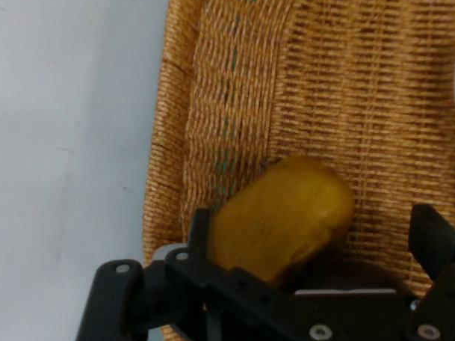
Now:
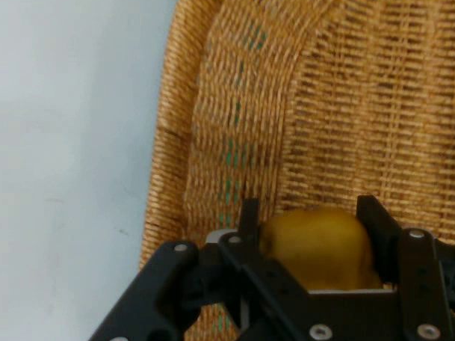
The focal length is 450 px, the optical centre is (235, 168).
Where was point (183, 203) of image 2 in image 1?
[186, 132]
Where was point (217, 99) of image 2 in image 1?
[216, 43]
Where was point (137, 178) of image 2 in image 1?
[143, 128]
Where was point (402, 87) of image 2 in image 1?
[382, 30]
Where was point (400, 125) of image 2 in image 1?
[380, 64]
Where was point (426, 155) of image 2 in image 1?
[404, 90]
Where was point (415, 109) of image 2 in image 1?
[393, 50]
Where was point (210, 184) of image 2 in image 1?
[210, 119]
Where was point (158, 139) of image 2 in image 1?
[163, 70]
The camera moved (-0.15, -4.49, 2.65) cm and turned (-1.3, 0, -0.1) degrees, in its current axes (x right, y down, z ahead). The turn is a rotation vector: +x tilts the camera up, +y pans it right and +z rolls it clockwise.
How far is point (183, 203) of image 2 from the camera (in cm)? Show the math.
In image 1: (186, 132)
Lens distortion: small
Without the rotation = (186, 132) rotated by (1.3, 0, 0.1) degrees = (186, 122)
Shift in y = 122 − 203 = -81 px
Pixels from centre = 122 − 168 = -46 px
Depth = (focal length × move down − pixels from centre × move ahead) / shift = (450 × (-4.49) − (-46) × 2.65) / (-81) = (-2020.5 − (-121.9)) / (-81) = -1898.6 / (-81) = 23.4 cm
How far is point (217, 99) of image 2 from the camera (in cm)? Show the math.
In image 1: (216, 43)
Lens distortion: small
Without the rotation = (216, 43) rotated by (1.3, 0, 0.1) degrees = (216, 32)
Shift in y = 32 − 99 = -67 px
Pixels from centre = 32 − 168 = -136 px
Depth = (focal length × move down − pixels from centre × move ahead) / shift = (450 × (-4.49) − (-136) × 2.65) / (-67) = (-2020.5 − (-360.4)) / (-67) = -1660.1 / (-67) = 24.8 cm
